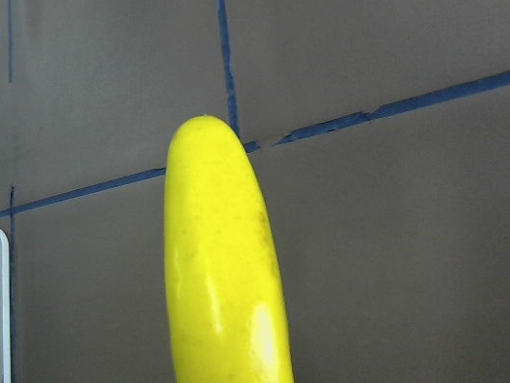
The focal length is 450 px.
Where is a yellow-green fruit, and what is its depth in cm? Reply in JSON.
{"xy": [230, 341], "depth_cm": 13.6}
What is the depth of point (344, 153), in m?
0.39
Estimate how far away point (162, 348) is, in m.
0.49
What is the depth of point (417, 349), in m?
0.34
